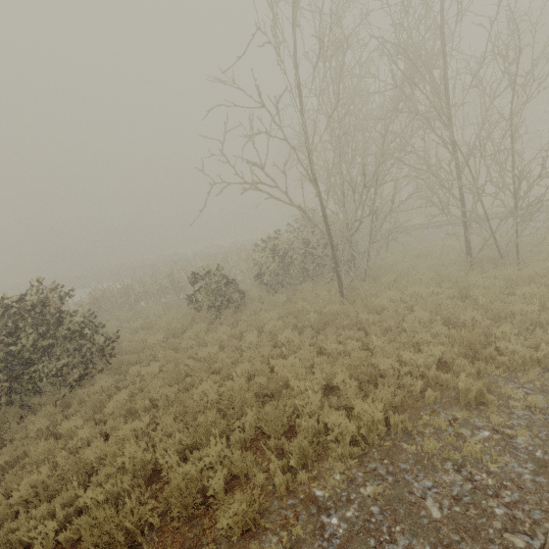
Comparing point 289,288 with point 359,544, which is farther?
point 289,288

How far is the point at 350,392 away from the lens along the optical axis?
6.00 metres

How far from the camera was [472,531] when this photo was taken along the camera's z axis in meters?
3.54

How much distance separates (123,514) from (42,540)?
4.55 feet

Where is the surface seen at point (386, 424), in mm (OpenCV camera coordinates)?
(1984, 2681, 5459)

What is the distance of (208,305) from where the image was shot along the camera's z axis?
13659 mm

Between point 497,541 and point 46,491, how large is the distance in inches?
271

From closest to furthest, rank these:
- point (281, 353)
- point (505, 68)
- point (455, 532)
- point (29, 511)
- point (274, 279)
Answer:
point (455, 532), point (29, 511), point (281, 353), point (505, 68), point (274, 279)

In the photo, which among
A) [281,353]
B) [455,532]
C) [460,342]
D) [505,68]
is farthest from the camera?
[505,68]

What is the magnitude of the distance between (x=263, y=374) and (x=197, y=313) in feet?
19.0

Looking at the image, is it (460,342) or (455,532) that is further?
(460,342)

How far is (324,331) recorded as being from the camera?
934cm

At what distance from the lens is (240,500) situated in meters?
4.09

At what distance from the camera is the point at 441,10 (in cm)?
1057

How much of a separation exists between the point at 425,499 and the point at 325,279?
34.3 feet

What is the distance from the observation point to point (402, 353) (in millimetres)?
6722

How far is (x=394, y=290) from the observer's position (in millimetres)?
10767

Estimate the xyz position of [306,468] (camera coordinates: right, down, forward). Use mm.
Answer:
(510, 3137, 4919)

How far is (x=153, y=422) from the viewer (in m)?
6.55

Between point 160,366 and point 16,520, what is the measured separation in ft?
15.7

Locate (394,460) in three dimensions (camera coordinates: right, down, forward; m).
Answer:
(1.84, 2.87, 4.71)

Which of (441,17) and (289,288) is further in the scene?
(289,288)
